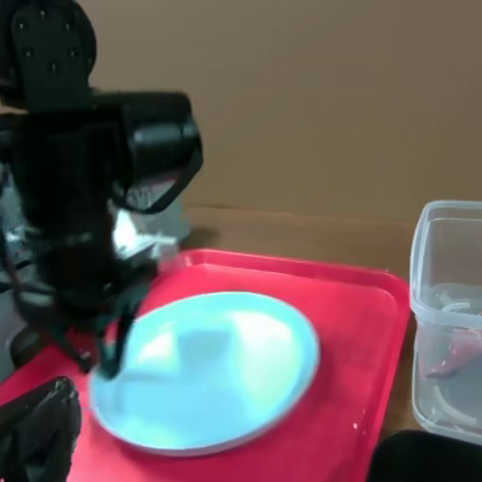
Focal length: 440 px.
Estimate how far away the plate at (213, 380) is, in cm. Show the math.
Physical size ≈ 18.5 cm
Edges: (90, 399), (317, 349)
Size in pixels = √((317 − 90)² + (399 − 349)²) = 232 px
Distance = focal length × physical size / size in pixels = 440 × 18.5 / 232 = 35.1 cm
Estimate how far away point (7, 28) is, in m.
0.221
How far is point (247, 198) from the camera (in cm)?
70.0
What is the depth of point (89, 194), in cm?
26.4
